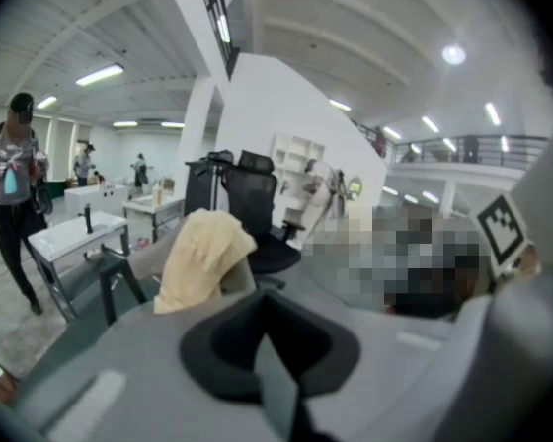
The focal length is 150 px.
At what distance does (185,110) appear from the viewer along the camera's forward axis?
9.966ft

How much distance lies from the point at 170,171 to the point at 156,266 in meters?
5.469

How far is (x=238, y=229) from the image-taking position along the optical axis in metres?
0.511

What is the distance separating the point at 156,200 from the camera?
124.8 centimetres

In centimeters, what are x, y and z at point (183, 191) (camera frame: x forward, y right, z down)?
(182.1, -129.5, -40.6)

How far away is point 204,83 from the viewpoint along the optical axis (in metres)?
1.469

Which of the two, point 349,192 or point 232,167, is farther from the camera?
point 349,192

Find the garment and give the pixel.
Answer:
[201, 256]

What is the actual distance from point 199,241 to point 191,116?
2048 millimetres

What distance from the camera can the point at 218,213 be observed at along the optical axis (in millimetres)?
538

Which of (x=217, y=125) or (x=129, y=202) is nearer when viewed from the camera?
(x=129, y=202)

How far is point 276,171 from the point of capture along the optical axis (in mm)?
2700

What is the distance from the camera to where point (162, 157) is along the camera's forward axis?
13.692 ft

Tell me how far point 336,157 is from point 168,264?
3.301 metres

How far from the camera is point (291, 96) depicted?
242.4 cm

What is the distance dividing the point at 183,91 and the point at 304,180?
3172 mm

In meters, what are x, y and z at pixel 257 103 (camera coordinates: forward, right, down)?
(2.373, -0.328, -2.258)

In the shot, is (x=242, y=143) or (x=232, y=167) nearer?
(x=232, y=167)
